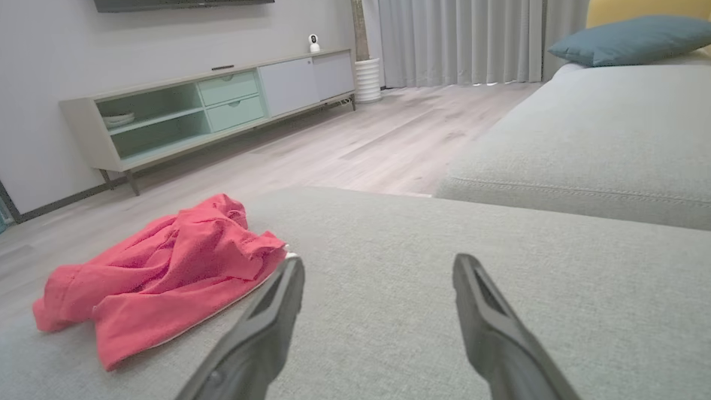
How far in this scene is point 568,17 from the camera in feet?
10.07

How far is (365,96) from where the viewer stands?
11.651ft

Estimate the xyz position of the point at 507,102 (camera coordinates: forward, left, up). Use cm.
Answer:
(269.7, -109.6, 69.8)

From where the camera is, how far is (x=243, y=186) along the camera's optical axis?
184.6cm

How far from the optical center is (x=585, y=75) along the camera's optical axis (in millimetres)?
1168

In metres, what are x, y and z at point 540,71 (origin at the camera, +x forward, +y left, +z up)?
(3.302, -1.626, 1.127)

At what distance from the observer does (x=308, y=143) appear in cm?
245.7

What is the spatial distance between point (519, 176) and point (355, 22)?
326.5 centimetres

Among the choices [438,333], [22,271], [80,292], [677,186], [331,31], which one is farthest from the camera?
[331,31]

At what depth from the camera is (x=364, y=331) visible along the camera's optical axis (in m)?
0.25

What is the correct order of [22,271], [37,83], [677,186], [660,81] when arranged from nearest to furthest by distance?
[677,186], [660,81], [22,271], [37,83]

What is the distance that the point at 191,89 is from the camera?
2185 millimetres

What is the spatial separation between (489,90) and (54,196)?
10.417 feet

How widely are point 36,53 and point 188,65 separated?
790mm

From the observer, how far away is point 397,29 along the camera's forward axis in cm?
395.7

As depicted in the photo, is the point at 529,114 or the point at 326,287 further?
the point at 529,114

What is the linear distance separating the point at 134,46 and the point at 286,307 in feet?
8.59

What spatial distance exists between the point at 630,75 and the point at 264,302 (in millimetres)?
1315

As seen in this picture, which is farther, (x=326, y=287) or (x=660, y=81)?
(x=660, y=81)

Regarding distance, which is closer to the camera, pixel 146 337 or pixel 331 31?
pixel 146 337

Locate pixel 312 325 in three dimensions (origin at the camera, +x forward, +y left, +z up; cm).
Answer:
(27.1, 3.2, -9.4)

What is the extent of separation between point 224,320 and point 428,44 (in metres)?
3.98

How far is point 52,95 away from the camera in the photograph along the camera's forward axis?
193.7cm
